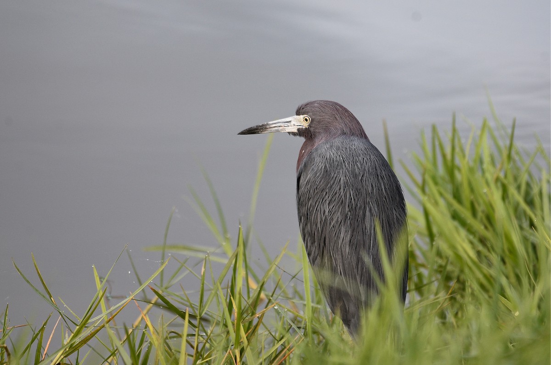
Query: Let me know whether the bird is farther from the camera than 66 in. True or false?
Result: false
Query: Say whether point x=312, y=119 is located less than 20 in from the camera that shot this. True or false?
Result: false
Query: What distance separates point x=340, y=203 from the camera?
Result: 32.8 in
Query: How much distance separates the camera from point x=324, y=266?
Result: 33.9 in
